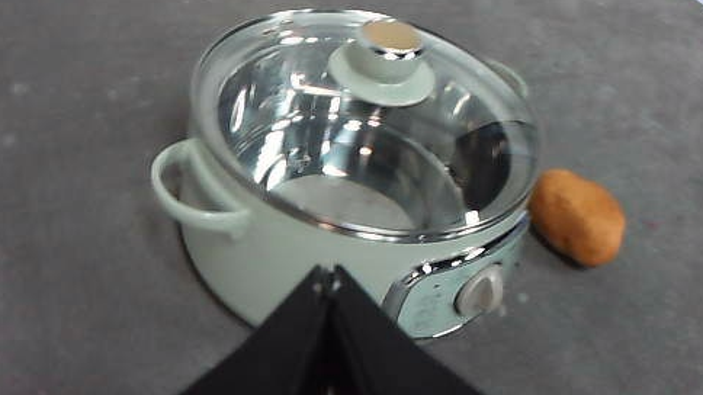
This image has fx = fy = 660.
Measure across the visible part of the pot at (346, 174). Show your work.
Actual size ≈ 23.2 cm
Edge pixels: (158, 155), (533, 187)
Size in pixels = √((533 - 158)² + (187 - 155)²) = 376 px
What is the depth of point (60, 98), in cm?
61.1
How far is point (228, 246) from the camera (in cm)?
40.7
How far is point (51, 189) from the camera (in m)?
0.53
